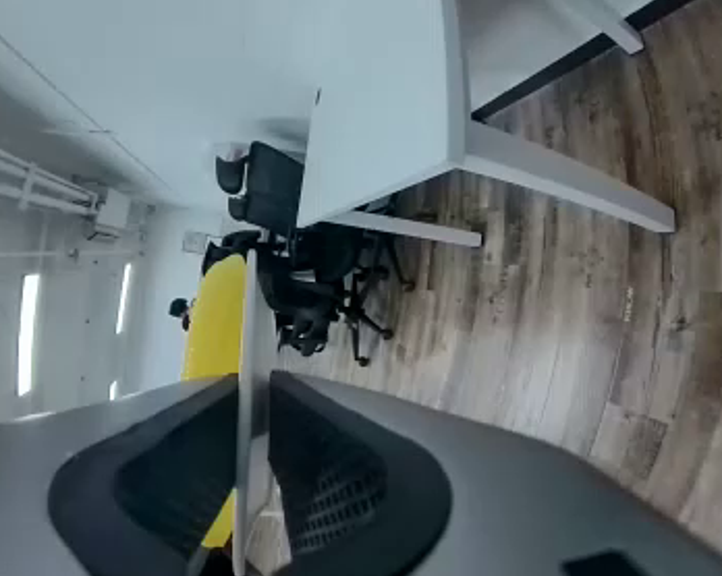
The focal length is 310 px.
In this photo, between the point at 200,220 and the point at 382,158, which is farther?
the point at 200,220

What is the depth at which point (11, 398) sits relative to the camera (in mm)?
2195

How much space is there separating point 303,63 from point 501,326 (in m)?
1.287

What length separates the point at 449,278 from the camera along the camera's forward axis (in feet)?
5.320

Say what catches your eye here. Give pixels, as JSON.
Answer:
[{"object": "plate", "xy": [247, 318]}]

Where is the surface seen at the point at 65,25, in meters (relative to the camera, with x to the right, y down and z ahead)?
(-1.069, -0.986, 0.570)

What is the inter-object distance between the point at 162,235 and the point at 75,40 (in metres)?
4.895

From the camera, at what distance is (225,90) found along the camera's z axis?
1.205m

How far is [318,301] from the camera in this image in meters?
1.959

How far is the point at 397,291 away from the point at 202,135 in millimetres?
1694

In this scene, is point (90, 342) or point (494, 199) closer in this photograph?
point (494, 199)

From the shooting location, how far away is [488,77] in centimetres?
106.6

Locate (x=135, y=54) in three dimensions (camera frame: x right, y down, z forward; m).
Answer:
(-0.894, -0.971, 0.848)

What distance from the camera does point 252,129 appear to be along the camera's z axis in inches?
66.38

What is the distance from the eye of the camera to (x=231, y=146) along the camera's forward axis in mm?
1957

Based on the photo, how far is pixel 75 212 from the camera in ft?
8.155

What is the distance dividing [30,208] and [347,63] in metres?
3.903

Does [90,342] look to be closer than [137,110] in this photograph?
No
